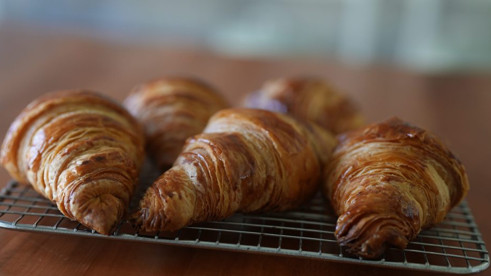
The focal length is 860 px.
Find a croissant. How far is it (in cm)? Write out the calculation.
Position in the image: (234, 172)
Endpoints: (131, 217), (331, 136)
Apparent size = √((331 - 131)² + (217 - 136)²) = 216 px
True size ≈ 11.5 cm
Distance = focal length · true size / apparent size = 860 · 11.5 / 216 = 45.8 cm
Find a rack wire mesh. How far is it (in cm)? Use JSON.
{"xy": [262, 233], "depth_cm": 44.3}
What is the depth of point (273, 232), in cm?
46.4
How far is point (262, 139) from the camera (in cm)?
46.7
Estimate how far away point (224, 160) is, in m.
0.446
